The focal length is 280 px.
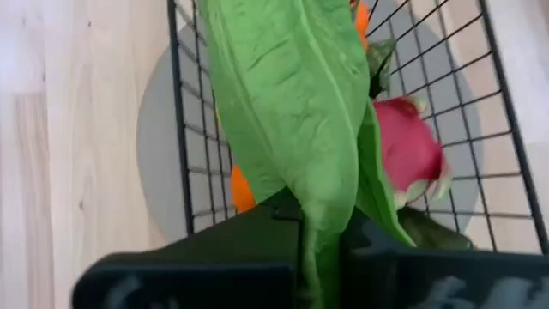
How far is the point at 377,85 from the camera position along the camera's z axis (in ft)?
0.844

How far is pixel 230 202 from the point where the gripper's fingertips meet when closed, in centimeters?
19.3

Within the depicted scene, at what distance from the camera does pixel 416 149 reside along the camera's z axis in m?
0.190

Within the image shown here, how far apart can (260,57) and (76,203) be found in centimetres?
28.7

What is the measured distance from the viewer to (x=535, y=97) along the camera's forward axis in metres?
0.334

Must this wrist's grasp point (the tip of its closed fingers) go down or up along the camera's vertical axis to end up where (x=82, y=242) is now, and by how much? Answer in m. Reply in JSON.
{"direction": "down", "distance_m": 0.069}

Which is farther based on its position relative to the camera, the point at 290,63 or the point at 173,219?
the point at 173,219

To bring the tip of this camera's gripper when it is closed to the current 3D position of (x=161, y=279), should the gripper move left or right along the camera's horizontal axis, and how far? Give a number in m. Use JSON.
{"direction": "left", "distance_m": 0.025}

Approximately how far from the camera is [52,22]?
1.023ft

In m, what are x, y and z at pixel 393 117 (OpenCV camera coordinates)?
(0.084, -0.027, 0.194)

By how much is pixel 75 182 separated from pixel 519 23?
557 mm

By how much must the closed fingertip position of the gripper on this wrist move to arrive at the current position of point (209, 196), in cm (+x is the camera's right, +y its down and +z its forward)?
(-7.6, 2.4, 18.1)

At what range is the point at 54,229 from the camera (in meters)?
0.278

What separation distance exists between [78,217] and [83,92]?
13.4 cm

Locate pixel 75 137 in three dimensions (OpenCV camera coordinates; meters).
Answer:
(-0.210, -0.019, 0.293)

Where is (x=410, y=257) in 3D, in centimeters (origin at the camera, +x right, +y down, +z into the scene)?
(1.8, 1.3, 3.6)

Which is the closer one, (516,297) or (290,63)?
(516,297)

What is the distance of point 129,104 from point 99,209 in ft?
0.377

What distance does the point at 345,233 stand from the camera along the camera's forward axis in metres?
0.070

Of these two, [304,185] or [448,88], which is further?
[448,88]

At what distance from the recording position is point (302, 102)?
0.086m

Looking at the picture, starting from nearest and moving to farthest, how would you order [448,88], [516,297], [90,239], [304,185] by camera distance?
[516,297], [304,185], [90,239], [448,88]

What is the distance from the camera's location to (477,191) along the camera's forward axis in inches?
12.17

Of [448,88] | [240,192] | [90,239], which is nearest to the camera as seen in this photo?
[240,192]

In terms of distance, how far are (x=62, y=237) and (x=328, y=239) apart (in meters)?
0.312

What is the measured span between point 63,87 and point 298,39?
321 millimetres

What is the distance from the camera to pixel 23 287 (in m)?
0.267
